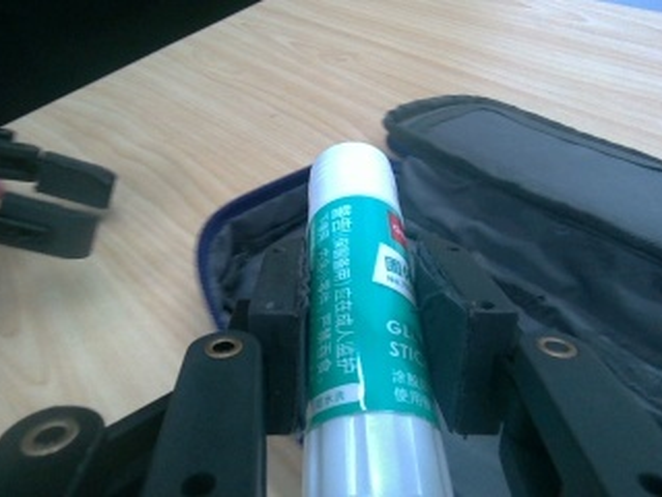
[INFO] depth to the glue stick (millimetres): 87
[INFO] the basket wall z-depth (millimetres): No basket wall in this image.
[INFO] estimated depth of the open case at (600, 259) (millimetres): 182
